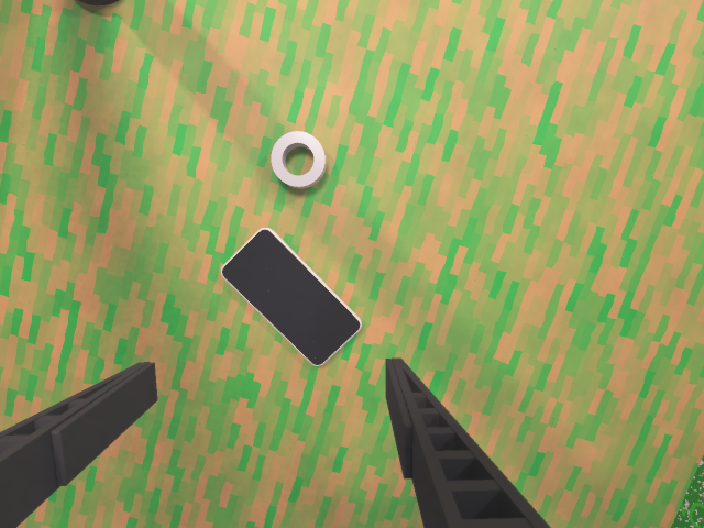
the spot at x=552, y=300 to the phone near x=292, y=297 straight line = 28.8cm.
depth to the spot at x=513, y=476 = 41.0cm.
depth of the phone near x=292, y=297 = 37.4cm.
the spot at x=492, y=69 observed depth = 35.6cm.
